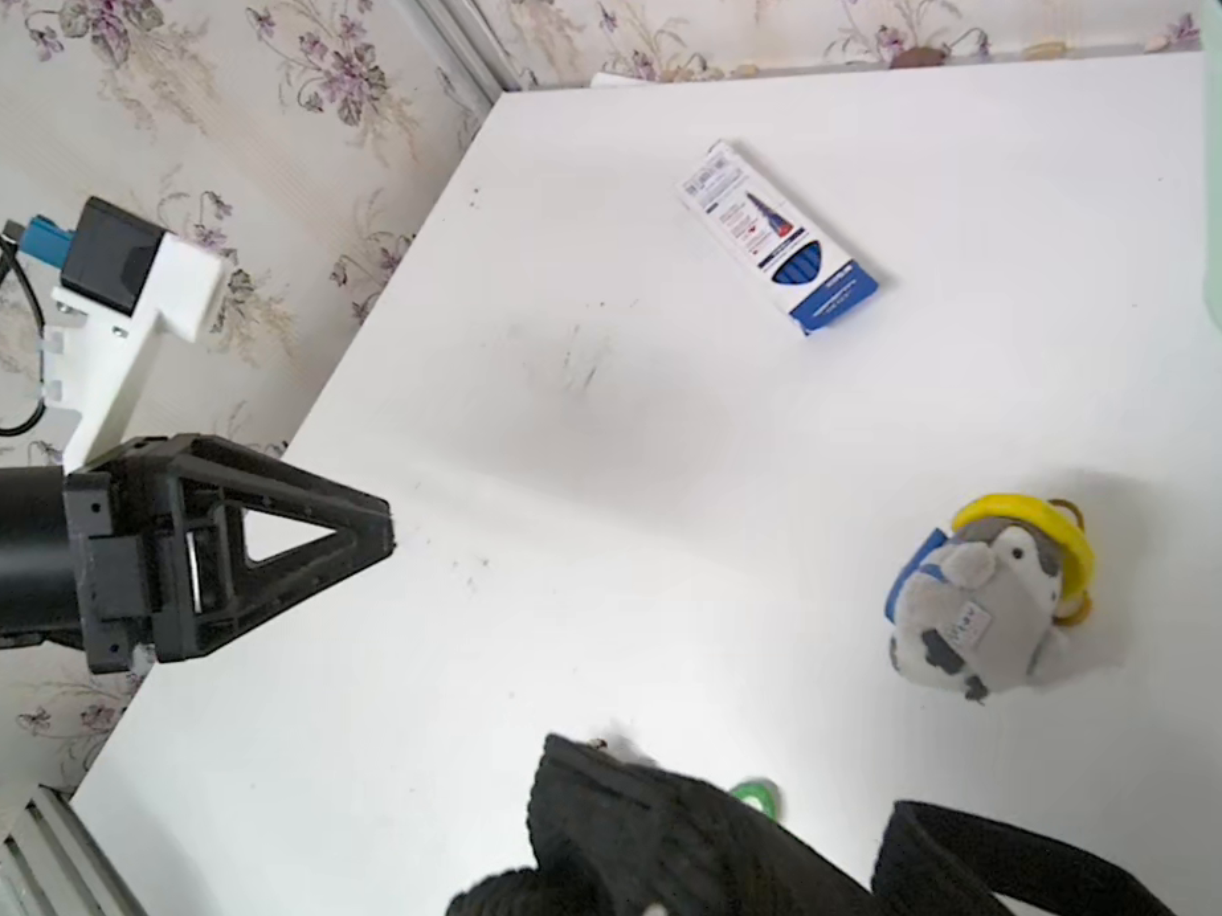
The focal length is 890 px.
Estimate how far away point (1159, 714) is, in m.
0.352
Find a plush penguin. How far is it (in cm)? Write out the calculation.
Pixel: (993, 577)
Opposite edges: (917, 681), (1069, 503)
Span in pixels = sqrt((1069 - 917)^2 + (681 - 503)^2) = 234 px
True span ≈ 8.9 cm
Depth = focal length * true span / span in pixels = 890 * 8.9 / 234 = 33.9 cm
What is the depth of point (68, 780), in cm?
76.8
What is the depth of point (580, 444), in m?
0.588
